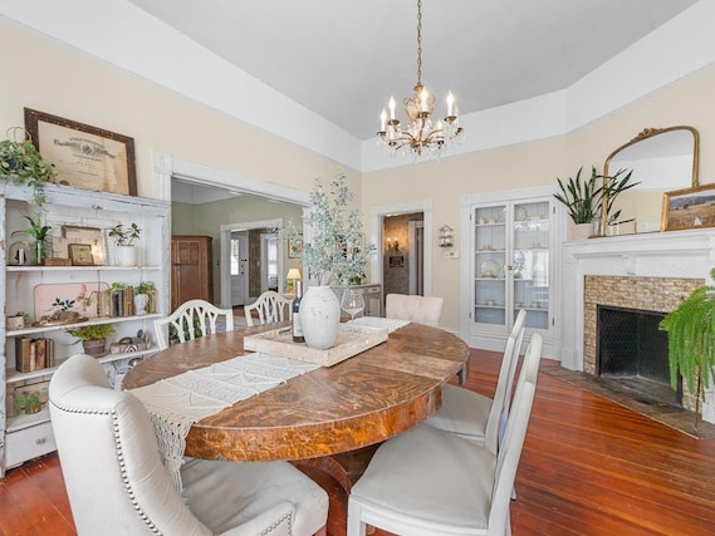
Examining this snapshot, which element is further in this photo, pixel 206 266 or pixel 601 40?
pixel 206 266

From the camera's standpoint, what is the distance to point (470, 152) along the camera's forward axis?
15.0 feet

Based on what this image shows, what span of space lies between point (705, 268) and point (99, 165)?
4578 millimetres

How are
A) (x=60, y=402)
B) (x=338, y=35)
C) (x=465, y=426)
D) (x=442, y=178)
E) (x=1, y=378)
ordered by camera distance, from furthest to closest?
(x=442, y=178) → (x=338, y=35) → (x=1, y=378) → (x=465, y=426) → (x=60, y=402)

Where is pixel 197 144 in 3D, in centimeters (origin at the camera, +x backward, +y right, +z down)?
(-322, -149, -116)

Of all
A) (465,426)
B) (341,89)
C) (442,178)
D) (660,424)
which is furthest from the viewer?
(442,178)

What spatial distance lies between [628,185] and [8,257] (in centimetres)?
490

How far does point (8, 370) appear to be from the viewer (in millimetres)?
2080

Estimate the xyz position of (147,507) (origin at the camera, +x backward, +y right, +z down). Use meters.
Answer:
(-0.69, -0.42, 0.48)

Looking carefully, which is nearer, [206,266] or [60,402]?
[60,402]

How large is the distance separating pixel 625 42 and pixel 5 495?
549 cm

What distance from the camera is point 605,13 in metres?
2.67

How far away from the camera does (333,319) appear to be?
146 centimetres

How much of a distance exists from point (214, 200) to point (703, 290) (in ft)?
26.2

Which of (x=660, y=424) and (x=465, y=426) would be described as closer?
(x=465, y=426)

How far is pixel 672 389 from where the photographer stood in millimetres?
2890

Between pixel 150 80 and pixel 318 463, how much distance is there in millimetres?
3176

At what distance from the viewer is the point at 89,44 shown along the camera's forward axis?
2.50 meters

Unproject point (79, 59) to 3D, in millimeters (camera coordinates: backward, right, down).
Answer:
(-2466, -1970, -1483)

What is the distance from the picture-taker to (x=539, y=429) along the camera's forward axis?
2.33 meters

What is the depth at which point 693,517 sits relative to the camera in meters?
1.49

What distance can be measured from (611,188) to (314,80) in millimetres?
3306

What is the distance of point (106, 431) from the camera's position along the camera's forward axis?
646 millimetres
